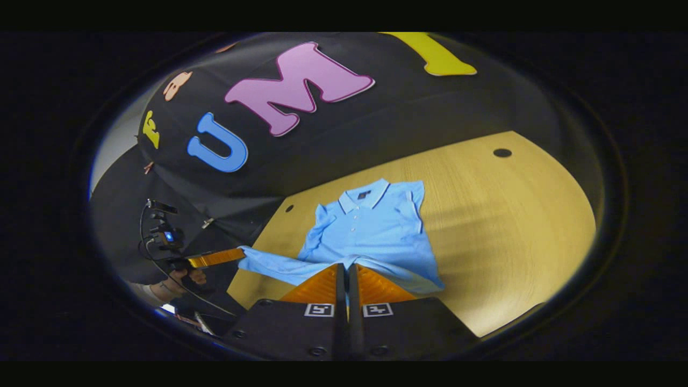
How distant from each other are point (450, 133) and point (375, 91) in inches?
11.46

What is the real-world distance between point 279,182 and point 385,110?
0.549 m

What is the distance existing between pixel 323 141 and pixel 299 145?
9.1cm

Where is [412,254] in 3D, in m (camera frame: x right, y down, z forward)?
(0.128, 0.102, 0.273)

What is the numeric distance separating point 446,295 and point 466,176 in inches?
12.58

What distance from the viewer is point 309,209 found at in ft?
2.083

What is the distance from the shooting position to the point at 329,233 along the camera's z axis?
45.6 cm

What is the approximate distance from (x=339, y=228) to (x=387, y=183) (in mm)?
204

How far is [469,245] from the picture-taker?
0.682 feet

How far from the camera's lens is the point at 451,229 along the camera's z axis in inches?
10.09

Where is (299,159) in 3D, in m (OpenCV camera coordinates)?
(-0.171, -0.202, 0.583)

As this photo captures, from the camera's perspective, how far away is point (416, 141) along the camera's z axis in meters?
0.461

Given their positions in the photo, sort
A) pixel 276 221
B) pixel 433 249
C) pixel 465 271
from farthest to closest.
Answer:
pixel 276 221 → pixel 433 249 → pixel 465 271

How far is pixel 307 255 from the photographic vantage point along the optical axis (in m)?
0.434

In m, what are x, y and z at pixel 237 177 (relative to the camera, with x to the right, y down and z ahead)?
(-0.504, -0.154, 0.626)

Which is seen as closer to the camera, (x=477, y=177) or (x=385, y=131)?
(x=477, y=177)

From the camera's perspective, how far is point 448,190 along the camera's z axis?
32.7cm

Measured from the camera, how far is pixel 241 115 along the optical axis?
355mm

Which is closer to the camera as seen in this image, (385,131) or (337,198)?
(385,131)

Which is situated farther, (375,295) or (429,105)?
(429,105)

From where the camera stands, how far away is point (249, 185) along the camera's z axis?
672 millimetres

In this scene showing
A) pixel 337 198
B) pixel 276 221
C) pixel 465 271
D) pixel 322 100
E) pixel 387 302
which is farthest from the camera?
pixel 276 221

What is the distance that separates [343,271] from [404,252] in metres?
0.201
